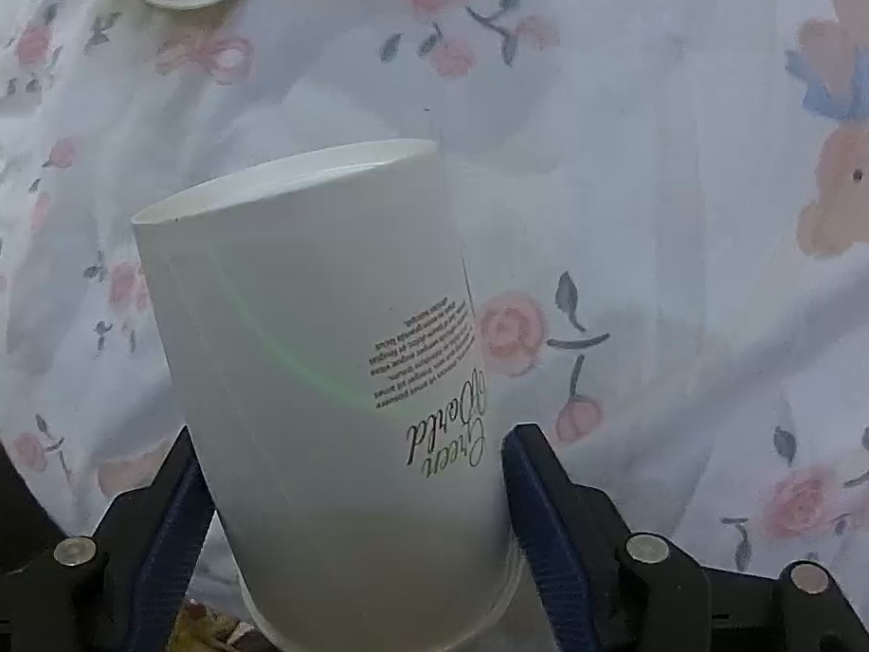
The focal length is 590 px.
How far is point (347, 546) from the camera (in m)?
0.089
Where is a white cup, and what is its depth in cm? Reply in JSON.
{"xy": [313, 310], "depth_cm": 7.9}
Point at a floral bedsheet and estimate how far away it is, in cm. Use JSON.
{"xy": [770, 62], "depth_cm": 10.0}
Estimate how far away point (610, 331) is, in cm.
13.1
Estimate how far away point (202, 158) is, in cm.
19.0
